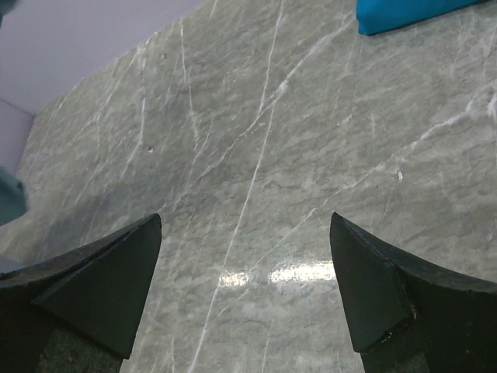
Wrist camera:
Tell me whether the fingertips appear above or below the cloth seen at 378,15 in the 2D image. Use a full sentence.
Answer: The fingertips appear below the cloth seen at 378,15 in the 2D image.
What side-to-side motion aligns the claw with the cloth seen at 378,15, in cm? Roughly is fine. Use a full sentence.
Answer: Lining my fingers up with the cloth seen at 378,15 takes a sideways move of 13 centimeters to the right.
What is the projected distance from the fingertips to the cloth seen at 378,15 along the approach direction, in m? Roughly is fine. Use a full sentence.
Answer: Measured along the approach axis, the fingertips are short of the cloth seen at 378,15 by 0.25 meters.
